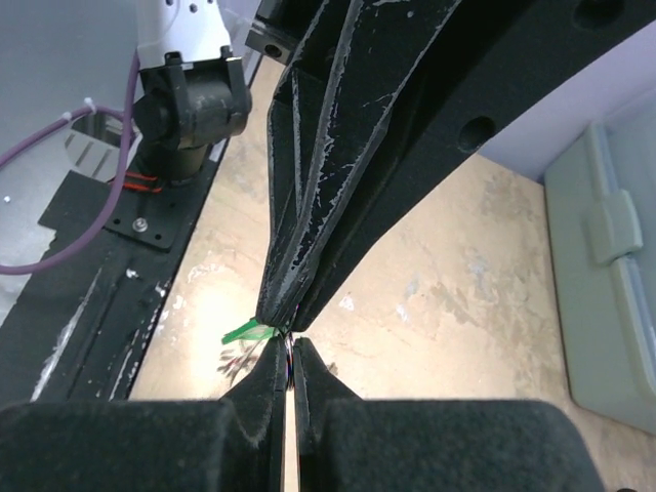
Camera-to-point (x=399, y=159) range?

Around 11.3 centimeters.

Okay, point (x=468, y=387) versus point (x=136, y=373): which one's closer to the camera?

Point (x=136, y=373).

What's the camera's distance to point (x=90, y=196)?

Around 41.0 centimeters.

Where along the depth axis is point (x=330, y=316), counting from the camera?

Around 47.1 centimeters.

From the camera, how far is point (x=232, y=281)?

Around 44.2 centimeters.

